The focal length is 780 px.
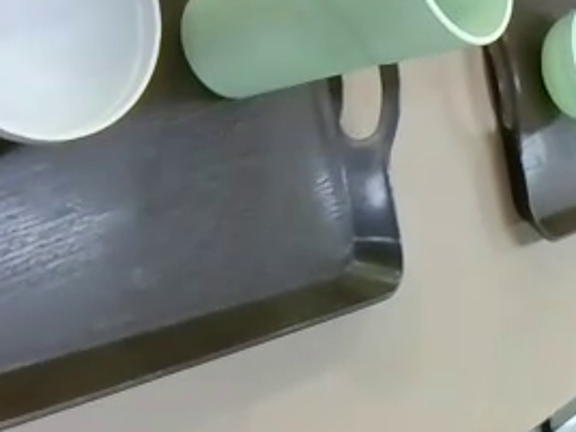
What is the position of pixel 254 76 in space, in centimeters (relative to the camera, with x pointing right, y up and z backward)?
(-1.9, 7.8, -43.2)

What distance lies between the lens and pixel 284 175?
518 mm

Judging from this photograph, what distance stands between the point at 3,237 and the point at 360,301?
24.1cm

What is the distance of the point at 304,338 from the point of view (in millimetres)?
521

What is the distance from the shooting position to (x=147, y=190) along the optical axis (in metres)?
0.43

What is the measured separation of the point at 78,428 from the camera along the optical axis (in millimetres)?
375

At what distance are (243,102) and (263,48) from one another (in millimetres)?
86

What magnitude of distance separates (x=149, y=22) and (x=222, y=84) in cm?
8.6

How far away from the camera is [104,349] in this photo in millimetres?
386

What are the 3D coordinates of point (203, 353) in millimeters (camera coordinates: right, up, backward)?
(-47, -75, -421)

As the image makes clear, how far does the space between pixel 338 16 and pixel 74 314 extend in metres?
0.19

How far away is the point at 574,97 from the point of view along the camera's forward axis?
28.32 inches

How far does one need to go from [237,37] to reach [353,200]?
0.569 ft

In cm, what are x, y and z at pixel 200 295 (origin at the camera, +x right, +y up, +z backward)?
(-5.0, -4.5, -44.5)

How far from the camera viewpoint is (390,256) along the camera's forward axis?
0.54m

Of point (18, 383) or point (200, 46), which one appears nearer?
point (18, 383)

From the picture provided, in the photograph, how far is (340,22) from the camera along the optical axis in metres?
0.36

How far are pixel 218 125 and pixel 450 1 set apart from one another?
6.39 inches

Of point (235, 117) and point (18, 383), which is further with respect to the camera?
point (235, 117)

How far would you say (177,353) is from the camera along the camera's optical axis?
0.41 m

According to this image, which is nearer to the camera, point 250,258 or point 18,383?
point 18,383
